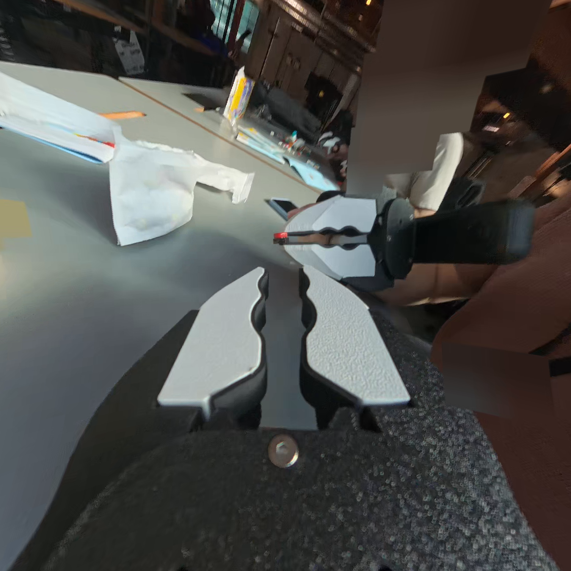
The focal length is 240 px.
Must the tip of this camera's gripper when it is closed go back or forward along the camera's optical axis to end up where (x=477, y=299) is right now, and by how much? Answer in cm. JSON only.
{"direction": "forward", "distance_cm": 19.1}

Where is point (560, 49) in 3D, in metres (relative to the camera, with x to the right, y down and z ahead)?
(3.888, -3.341, 3.388)

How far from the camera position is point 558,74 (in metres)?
3.522

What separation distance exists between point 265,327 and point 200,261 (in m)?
0.109

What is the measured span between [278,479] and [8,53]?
99.50 inches

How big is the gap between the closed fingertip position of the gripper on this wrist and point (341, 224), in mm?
68

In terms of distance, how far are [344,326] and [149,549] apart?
2.76 inches

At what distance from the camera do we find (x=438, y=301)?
1.399ft

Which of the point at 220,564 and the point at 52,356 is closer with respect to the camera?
the point at 220,564

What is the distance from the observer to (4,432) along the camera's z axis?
0.392ft

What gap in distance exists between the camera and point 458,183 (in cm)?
112.3

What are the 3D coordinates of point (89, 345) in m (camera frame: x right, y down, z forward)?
(-0.135, 0.041, 0.164)

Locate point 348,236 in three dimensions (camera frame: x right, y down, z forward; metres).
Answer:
(0.056, -0.043, 0.211)

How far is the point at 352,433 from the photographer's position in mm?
53

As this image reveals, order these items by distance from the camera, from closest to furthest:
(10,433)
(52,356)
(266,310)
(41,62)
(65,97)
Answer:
(10,433) → (52,356) → (266,310) → (65,97) → (41,62)

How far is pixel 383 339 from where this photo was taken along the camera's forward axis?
0.266 feet

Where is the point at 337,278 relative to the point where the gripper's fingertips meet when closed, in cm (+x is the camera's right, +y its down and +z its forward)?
(4.1, 0.3, 4.2)

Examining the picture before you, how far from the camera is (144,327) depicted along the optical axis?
0.630 ft

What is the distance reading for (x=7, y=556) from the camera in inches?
3.79

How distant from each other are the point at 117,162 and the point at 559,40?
6048mm

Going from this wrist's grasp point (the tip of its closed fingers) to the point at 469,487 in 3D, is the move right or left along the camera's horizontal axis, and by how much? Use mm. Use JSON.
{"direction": "right", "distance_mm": 37}

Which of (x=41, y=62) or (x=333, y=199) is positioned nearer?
(x=333, y=199)

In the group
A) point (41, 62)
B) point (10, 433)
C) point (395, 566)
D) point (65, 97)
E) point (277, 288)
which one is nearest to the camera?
point (395, 566)

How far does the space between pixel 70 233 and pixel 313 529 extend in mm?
289

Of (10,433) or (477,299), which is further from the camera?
(477,299)

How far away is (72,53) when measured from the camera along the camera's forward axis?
292.0 centimetres

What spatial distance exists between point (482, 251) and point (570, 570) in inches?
8.52
